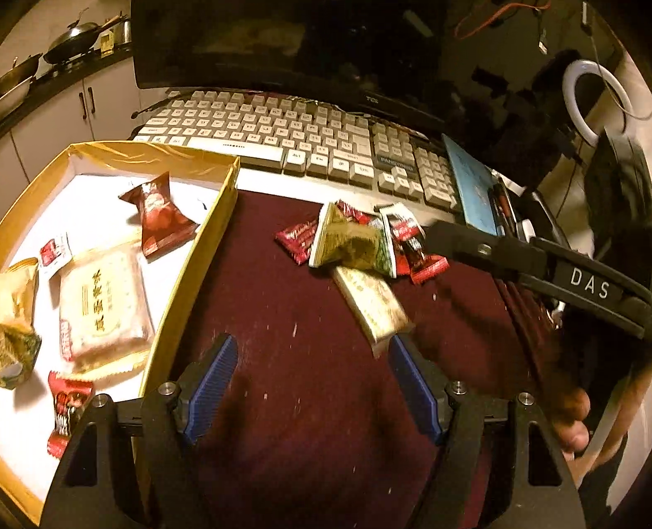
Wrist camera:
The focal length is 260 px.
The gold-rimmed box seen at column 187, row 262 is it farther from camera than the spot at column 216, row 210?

no

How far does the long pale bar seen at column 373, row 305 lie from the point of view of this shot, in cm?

18.5 cm

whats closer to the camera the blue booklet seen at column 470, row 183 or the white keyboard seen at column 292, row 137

the white keyboard

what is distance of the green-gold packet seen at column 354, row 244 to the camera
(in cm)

18.7 cm

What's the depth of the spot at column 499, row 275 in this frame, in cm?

10.9 cm

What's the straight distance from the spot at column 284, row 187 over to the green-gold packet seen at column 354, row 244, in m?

0.107 m

